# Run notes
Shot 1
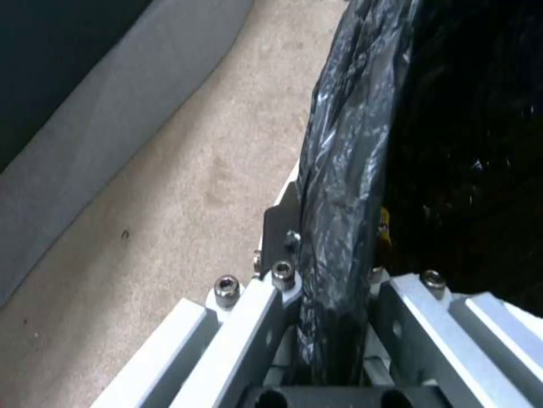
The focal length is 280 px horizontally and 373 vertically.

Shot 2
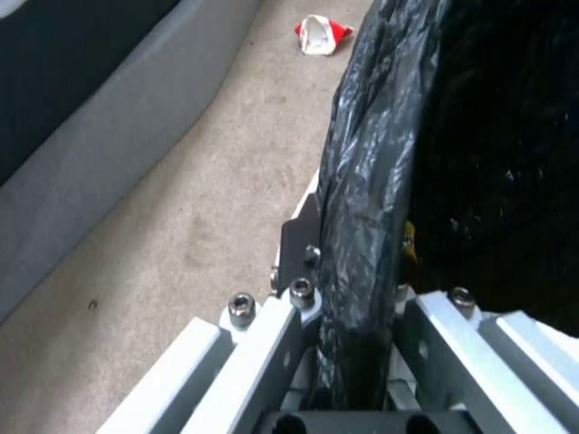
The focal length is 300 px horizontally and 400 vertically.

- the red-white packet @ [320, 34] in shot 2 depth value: 780 mm
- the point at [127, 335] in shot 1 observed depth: 440 mm
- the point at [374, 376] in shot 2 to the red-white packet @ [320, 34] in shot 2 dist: 800 mm
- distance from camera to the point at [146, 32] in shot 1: 535 mm
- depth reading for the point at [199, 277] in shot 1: 454 mm
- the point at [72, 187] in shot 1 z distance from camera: 544 mm
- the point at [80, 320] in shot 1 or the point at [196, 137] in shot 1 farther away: The point at [196, 137] in shot 1
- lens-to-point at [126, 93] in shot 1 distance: 548 mm
